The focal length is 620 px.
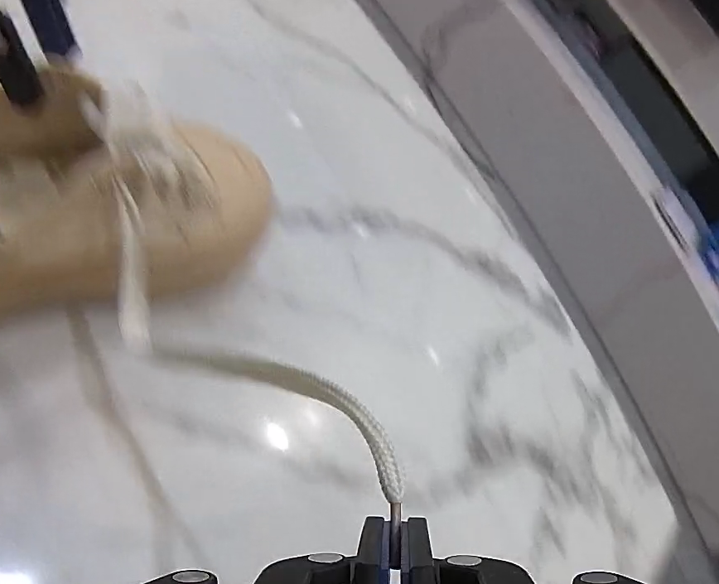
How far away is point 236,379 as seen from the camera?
33.5 centimetres

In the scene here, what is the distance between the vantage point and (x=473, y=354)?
18.73 inches

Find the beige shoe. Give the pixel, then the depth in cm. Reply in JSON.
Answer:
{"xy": [55, 224], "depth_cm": 22.8}

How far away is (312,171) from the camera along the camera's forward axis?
0.466 m

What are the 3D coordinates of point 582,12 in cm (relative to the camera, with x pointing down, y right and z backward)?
(-81.4, 61.0, -156.0)

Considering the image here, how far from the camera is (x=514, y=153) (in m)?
1.531

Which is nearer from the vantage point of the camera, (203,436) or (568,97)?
(203,436)

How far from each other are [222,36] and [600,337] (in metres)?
1.270

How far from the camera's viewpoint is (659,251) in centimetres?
134.7

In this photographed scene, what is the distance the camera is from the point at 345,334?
40.3 centimetres

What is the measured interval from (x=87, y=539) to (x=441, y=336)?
0.296 m

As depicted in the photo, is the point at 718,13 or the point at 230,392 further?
the point at 718,13

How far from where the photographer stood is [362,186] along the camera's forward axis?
496 millimetres

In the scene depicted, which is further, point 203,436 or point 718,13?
point 718,13

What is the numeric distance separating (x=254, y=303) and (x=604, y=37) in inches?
61.81

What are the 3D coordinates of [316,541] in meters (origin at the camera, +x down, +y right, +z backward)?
(0.132, -0.024, -0.312)

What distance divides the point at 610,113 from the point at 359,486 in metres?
1.479

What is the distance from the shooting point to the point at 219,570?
0.272 m
